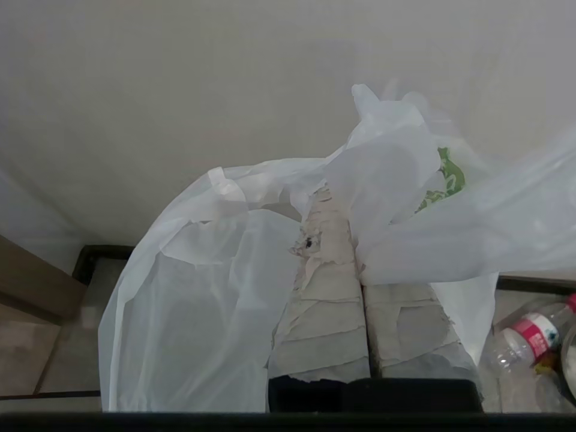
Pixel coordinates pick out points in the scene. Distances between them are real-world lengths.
[request] need distance pixel [520, 295] to pixel [42, 106]
Round it. Spell it out.
[reply] Thirty-two inches
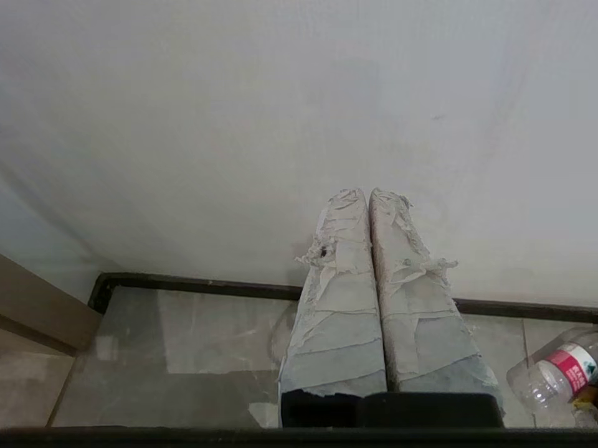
[request] need distance the bottle @ [560, 367] to the wall @ [330, 93]
Round it. Spell it out.
[reply] Twenty-three inches
